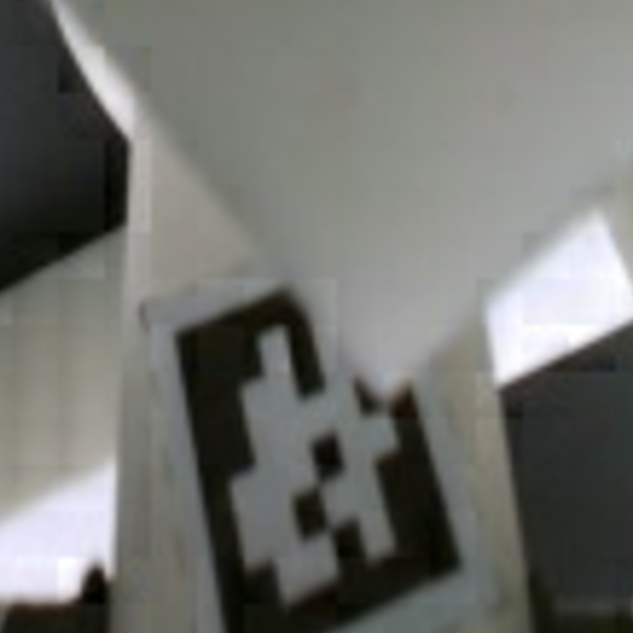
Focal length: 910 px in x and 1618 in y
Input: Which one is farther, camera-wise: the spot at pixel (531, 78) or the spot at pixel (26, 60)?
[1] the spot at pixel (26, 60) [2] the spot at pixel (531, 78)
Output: 1
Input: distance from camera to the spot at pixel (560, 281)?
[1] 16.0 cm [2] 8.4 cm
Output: 1
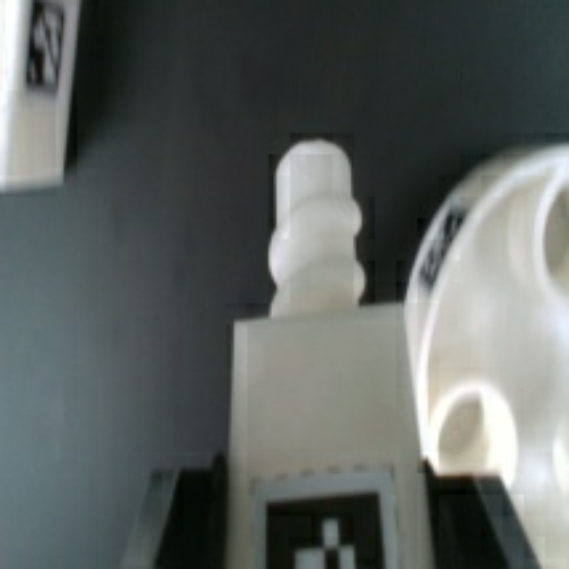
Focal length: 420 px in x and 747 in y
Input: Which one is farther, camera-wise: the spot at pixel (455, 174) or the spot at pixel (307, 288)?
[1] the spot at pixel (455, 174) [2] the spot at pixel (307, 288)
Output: 1
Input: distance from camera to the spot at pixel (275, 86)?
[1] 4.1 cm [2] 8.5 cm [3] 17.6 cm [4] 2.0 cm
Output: 3
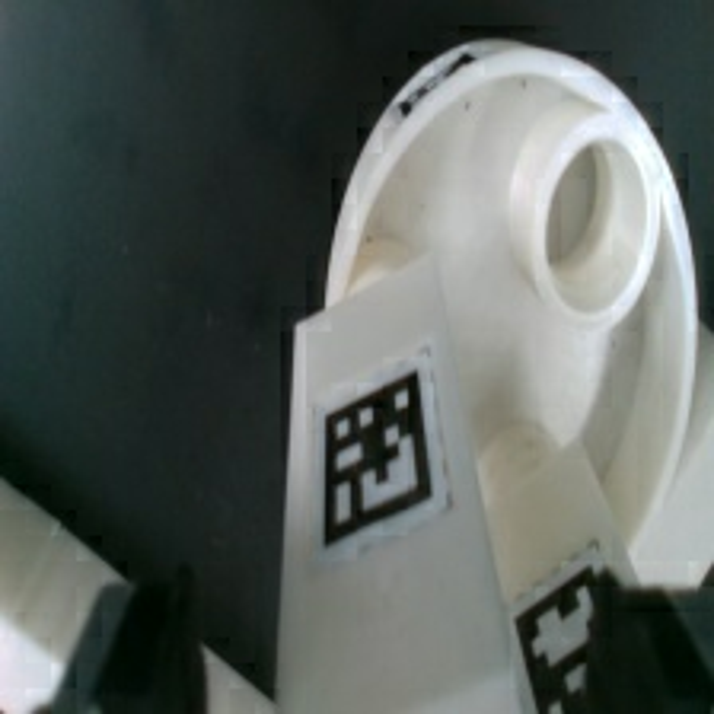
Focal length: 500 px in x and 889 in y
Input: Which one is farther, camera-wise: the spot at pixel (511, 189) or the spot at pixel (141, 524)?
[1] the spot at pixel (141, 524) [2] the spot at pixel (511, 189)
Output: 1
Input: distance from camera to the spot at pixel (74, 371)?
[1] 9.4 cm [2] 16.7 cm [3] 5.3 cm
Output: 2
